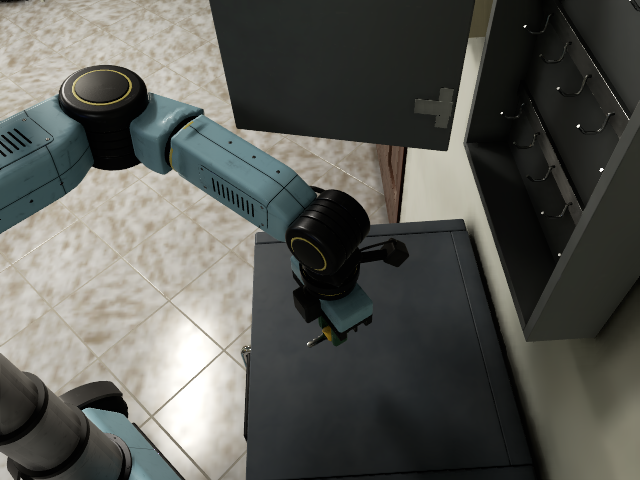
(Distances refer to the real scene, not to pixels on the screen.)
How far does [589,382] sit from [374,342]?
13.02 inches

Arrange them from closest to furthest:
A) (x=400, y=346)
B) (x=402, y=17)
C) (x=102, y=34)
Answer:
(x=402, y=17)
(x=400, y=346)
(x=102, y=34)

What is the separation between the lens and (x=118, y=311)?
2.128 m

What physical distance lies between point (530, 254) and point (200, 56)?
3003mm

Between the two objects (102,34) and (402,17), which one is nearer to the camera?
(402,17)

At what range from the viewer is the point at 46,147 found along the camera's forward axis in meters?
0.556

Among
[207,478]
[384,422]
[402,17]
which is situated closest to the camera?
[402,17]

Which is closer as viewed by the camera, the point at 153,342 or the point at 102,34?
the point at 153,342

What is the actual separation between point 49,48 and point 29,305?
1.949 metres

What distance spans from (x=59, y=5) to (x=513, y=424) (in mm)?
4044

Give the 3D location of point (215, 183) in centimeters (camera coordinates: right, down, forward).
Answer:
(-11.5, -6.2, 59.3)

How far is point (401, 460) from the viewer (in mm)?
719

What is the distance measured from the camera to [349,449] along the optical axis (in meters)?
0.731

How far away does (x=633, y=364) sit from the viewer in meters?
0.480

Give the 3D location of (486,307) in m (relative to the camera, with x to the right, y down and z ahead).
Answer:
(0.265, 0.107, 0.858)

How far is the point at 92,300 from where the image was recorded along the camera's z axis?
2.167m

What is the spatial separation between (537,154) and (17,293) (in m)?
2.196

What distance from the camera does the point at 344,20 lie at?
0.606m

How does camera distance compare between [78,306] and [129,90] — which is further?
[78,306]

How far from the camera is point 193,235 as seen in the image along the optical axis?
2354 mm

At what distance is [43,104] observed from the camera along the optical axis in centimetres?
59.4

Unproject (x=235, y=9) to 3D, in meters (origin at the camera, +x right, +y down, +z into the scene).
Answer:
(-0.098, -0.267, 0.624)

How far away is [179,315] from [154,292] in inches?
6.41
